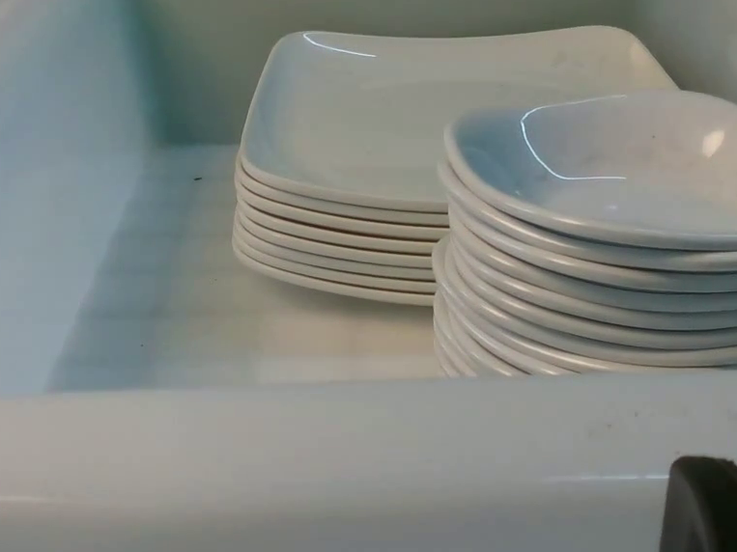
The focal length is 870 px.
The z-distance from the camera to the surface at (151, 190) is 54.5 cm.
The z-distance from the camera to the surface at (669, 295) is 23.5 cm.
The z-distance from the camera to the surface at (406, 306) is 42.6 cm.
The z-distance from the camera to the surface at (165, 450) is 14.1 cm.
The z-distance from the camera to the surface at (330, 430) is 14.3 cm.
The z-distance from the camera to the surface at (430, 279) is 39.3 cm.
